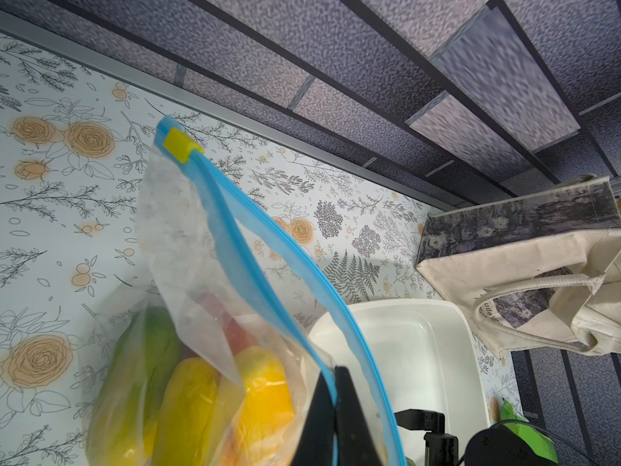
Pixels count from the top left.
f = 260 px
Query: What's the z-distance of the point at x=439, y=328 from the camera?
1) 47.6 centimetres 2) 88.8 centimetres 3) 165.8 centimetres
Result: 1
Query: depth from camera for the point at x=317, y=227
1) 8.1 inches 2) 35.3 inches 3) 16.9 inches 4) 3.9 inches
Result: 3
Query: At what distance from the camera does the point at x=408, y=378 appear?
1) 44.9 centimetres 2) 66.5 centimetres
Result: 1
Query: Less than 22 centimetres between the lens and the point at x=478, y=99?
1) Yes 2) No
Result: 2
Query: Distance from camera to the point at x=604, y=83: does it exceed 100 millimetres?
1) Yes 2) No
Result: 1
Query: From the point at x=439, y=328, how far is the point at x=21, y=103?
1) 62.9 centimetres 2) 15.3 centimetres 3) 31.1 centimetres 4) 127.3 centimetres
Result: 1
